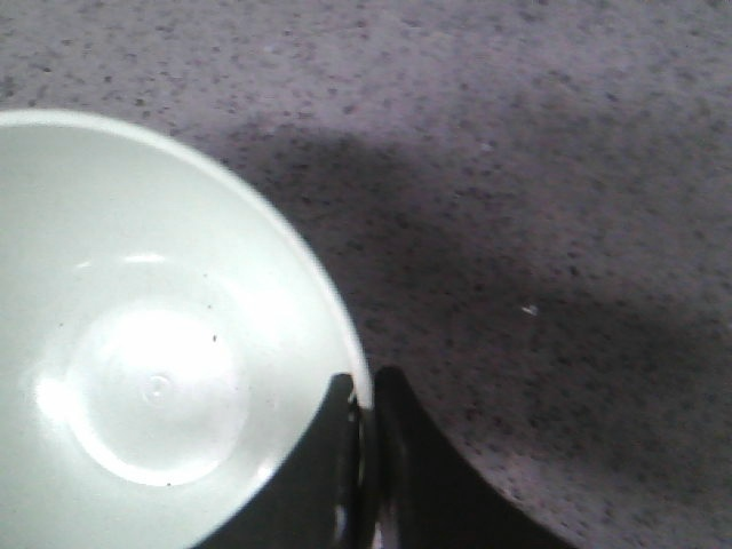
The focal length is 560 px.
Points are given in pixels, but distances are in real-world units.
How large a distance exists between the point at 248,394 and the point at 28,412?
0.056 m

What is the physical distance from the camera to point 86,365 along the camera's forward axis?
149mm

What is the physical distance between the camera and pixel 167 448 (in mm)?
151

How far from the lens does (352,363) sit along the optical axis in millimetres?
110

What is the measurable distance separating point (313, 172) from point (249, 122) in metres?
0.032

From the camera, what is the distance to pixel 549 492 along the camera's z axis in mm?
197

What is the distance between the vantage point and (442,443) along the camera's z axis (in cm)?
8.4

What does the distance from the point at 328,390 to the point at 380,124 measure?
130 millimetres

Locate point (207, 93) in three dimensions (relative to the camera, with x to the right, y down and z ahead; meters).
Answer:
(-0.060, -0.065, 0.218)

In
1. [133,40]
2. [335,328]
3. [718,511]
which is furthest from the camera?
[133,40]

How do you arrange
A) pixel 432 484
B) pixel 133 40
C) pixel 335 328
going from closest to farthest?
pixel 432 484
pixel 335 328
pixel 133 40

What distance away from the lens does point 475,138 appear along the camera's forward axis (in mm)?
206

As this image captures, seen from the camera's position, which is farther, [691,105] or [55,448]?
[691,105]

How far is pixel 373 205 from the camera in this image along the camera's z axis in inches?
8.21

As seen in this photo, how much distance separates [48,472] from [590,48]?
216 mm

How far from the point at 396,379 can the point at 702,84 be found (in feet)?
0.546

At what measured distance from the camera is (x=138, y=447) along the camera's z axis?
0.495ft

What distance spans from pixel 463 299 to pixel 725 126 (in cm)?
10.8

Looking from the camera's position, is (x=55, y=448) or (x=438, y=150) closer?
(x=55, y=448)

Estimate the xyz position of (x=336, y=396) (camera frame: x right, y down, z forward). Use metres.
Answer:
(-0.005, 0.024, 0.101)

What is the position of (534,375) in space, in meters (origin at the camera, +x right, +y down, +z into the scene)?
(0.061, 0.040, 0.199)

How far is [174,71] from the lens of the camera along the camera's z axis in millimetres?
220

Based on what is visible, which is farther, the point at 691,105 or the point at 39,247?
the point at 691,105
